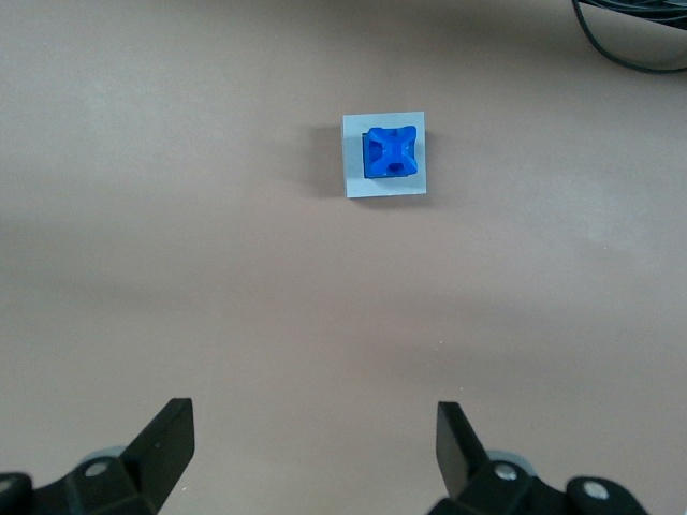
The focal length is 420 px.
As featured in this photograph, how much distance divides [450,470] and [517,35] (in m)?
0.566

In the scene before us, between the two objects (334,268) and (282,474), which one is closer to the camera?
(334,268)

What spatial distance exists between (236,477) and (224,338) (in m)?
0.212

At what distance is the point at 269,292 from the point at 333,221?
0.420ft

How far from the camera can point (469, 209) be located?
0.556 metres

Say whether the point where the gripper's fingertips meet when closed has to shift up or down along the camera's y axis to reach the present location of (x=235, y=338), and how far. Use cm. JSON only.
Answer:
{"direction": "down", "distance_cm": 5.7}

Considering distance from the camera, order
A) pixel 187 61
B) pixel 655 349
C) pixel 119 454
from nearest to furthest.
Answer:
pixel 119 454 → pixel 187 61 → pixel 655 349

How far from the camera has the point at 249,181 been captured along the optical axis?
0.536 m

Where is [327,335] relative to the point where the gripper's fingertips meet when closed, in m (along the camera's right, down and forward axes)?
(-0.018, 0.053, 0.416)

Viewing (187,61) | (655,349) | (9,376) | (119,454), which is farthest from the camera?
(655,349)

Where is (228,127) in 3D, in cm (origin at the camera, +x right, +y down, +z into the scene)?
(-15.3, -16.7, 52.4)

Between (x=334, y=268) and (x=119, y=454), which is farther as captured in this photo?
(x=334, y=268)

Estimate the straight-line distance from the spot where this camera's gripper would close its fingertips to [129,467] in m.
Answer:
0.069

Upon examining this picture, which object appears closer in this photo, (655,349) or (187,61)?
(187,61)

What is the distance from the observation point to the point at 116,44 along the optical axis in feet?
1.649

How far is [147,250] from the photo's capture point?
0.541m

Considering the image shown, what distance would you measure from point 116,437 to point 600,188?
757 mm

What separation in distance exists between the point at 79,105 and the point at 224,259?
260 millimetres

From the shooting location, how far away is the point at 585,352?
1.954 feet

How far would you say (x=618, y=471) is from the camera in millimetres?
626

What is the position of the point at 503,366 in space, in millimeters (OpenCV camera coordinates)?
(223, 156, 592)

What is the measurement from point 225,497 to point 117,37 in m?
0.637

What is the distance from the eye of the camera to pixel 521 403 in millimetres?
602

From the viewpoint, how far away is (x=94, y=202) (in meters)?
0.529

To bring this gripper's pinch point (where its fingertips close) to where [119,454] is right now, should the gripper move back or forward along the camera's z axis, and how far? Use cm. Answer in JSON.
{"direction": "back", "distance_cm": 5.3}

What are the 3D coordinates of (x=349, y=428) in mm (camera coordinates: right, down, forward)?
(1, 245, 593)

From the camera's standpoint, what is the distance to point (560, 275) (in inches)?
22.71
